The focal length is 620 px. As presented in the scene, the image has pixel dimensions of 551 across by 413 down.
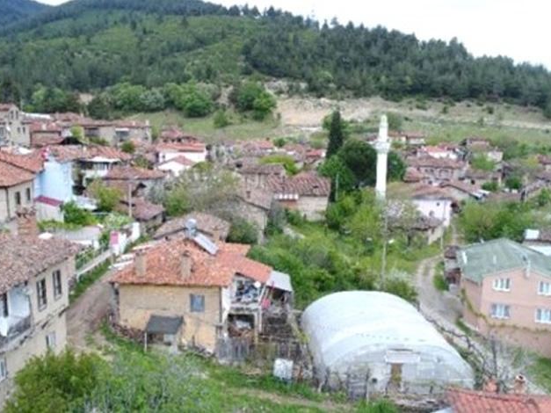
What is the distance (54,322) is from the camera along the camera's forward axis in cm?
2224

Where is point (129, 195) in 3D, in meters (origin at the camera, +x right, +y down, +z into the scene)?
(-10.14, -0.76, 43.01)

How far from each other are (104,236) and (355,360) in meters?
17.2

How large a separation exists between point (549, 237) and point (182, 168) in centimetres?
3365

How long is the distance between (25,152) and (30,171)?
521 inches

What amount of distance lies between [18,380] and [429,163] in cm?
7004

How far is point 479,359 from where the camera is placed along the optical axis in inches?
1124

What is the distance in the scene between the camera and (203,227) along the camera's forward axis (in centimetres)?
3640

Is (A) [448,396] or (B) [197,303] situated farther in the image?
(B) [197,303]

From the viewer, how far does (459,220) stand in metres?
61.0

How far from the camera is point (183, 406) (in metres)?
13.4

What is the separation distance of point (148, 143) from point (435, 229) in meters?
36.8

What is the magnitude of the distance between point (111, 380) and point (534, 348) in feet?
95.2

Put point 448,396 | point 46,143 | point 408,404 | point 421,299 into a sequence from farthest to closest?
point 46,143 > point 421,299 > point 408,404 > point 448,396

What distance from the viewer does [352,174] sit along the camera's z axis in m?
62.4

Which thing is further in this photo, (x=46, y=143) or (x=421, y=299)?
(x=46, y=143)

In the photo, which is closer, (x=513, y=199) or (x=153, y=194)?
(x=153, y=194)

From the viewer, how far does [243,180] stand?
51056 millimetres

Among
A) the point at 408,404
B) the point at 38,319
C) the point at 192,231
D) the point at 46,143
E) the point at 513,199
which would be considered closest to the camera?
the point at 38,319

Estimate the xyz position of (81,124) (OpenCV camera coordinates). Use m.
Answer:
(-23.45, -9.92, 74.66)

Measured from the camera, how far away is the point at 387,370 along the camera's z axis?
2486 cm

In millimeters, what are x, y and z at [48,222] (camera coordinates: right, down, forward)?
(-12594, 903, 34313)

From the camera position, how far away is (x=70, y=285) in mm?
29099
